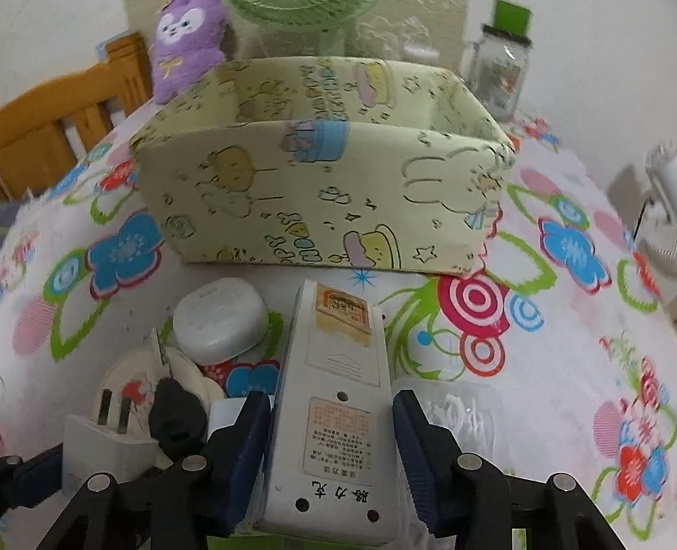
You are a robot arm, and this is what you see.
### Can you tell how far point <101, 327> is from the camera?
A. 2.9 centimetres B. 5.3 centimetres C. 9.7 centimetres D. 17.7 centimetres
D

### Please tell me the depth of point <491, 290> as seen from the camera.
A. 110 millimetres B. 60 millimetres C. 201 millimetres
C

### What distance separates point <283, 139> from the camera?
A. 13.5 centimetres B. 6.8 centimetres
A

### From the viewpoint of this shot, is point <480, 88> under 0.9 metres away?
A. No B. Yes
B

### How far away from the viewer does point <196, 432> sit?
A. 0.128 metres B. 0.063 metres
A

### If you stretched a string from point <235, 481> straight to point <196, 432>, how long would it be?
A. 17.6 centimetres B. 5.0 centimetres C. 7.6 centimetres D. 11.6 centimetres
C

